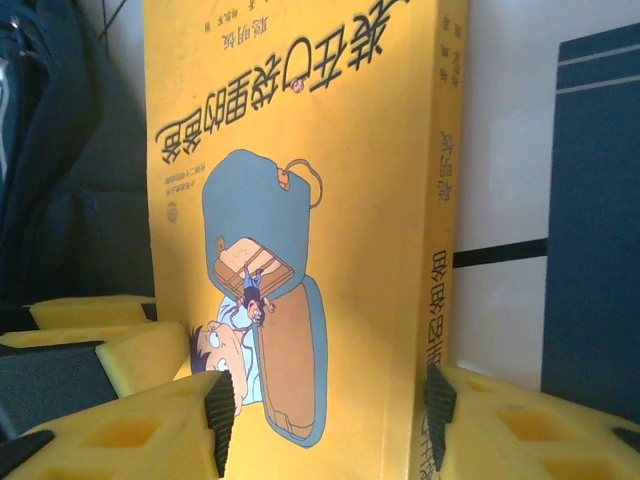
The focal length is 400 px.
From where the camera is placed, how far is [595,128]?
0.081m

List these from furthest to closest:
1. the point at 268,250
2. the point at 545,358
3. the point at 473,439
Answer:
the point at 268,250 → the point at 545,358 → the point at 473,439

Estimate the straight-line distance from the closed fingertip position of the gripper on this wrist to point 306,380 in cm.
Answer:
2.6

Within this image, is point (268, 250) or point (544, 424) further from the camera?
point (268, 250)

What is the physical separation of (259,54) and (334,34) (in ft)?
0.107

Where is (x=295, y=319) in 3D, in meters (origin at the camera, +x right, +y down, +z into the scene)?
(-0.007, 0.023, 0.121)

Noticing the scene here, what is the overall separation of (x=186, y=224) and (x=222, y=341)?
0.052 m

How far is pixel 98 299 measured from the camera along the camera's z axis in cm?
19.2

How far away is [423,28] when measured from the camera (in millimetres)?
90

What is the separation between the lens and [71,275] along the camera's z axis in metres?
0.257

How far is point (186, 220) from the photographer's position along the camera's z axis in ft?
0.540

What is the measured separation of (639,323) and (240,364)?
11.4 centimetres

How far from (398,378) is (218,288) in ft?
0.261

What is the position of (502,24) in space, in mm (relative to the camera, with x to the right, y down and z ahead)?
(44, -53, 94)

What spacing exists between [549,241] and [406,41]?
5.7cm

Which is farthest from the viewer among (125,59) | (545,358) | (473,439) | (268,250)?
(125,59)

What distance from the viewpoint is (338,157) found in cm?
10.8

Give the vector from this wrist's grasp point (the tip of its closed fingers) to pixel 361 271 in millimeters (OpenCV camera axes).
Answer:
(9, -27, 11)

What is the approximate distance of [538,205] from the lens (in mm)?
89

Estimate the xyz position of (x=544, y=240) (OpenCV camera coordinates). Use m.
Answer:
(0.051, -0.001, 0.088)

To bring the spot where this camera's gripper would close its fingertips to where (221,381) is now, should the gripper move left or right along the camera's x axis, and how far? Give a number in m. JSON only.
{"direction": "left", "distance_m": 0.023}

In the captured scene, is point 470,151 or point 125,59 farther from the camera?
point 125,59

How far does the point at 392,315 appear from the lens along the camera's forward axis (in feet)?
0.320

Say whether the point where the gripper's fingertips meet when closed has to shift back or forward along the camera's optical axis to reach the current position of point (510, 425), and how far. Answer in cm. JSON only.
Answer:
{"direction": "back", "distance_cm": 2.4}

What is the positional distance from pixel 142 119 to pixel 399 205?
208 mm

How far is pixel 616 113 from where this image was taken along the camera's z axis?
0.259ft

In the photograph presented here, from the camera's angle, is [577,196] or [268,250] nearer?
[577,196]
